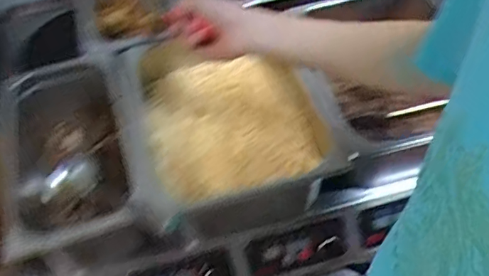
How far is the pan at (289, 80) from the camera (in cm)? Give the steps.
Opposite edges: (120, 132), (345, 133)
Actual size ≈ 34.3 cm
Apparent size = √((345 − 120)² + (133 − 132)²) = 225 px
Focal length ≈ 480 px
Depth = focal length × actual size ÷ apparent size = 480 × 34.3 ÷ 225 = 73.2 cm
